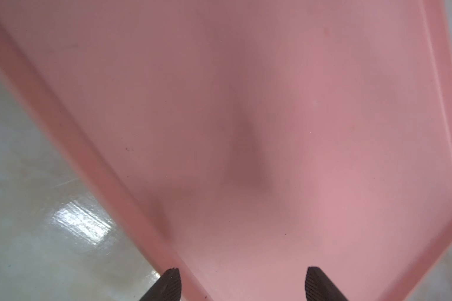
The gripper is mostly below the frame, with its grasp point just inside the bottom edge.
Estimate depth: the pink tray located at column 258, row 129. Tell me briefly. Approximately 12.8 centimeters.
what correction lines the end effector up with the pink tray located at column 258, row 129? horizontal and vertical
Answer in a sentence. That's 1.3 centimeters right and 5.1 centimeters up.
